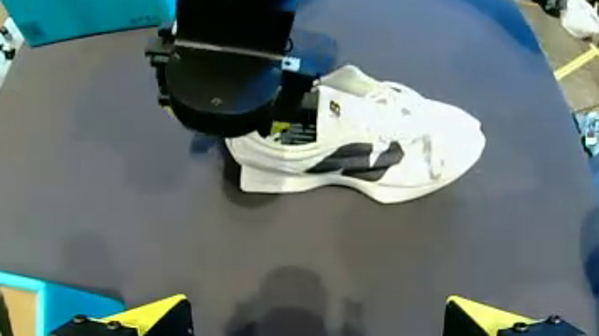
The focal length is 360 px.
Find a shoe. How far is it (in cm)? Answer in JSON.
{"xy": [387, 143], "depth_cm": 33.4}
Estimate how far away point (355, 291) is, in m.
0.35
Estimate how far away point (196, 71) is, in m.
0.19
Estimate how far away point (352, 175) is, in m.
0.37
